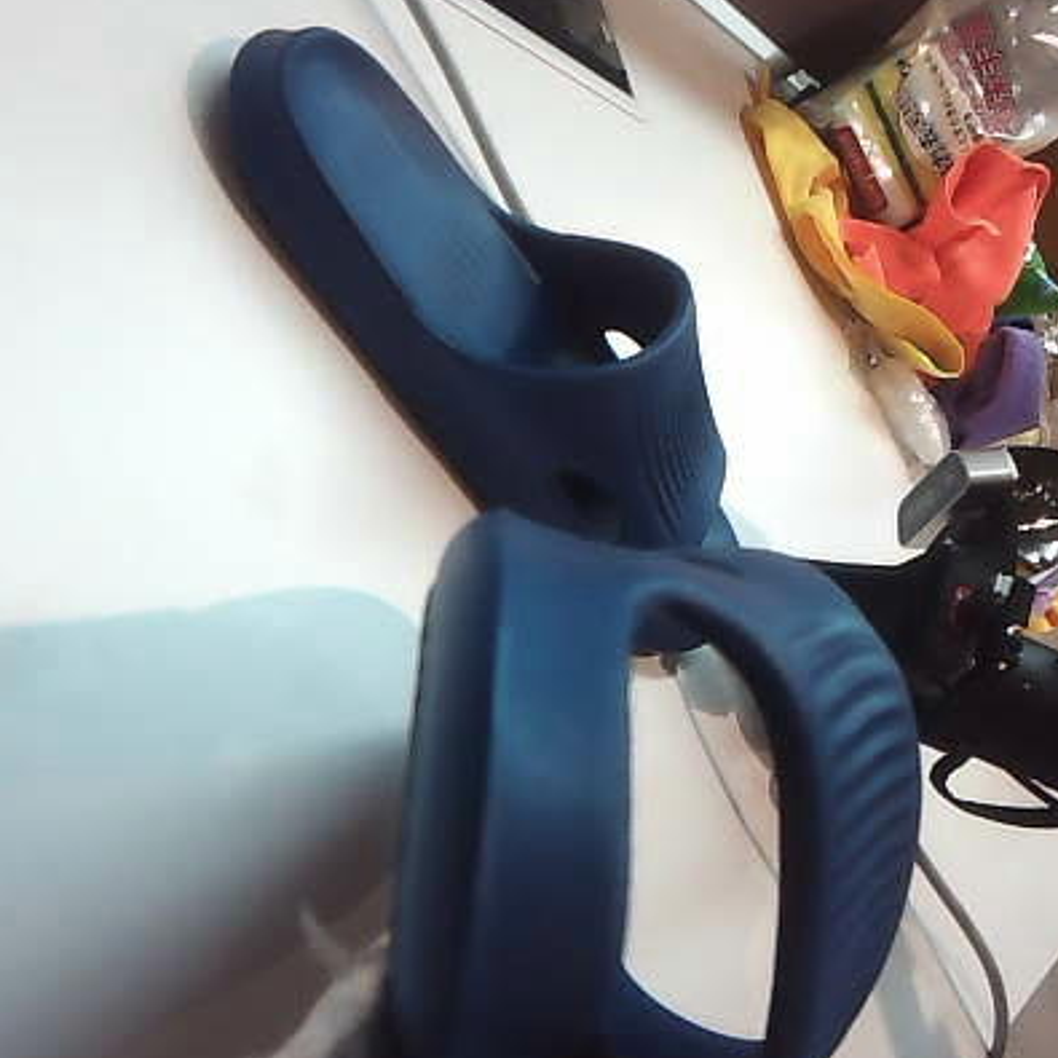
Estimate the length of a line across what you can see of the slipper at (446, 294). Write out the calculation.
Physical size ≈ 21.4 cm
Edge pixels: (233, 146), (719, 483)
Apparent size = √((719 - 233)² + (483 - 146)²) = 591 px
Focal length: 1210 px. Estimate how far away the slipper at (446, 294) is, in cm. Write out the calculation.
Distance = focal length · physical size / apparent size = 1210 · 21.4 / 591 = 43.8 cm
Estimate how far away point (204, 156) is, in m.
0.394
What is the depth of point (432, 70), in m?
0.546
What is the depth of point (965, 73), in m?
0.856
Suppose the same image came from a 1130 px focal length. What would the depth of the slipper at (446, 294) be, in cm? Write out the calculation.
Distance = focal length · physical size / apparent size = 1130 · 21.4 / 591 = 40.9 cm
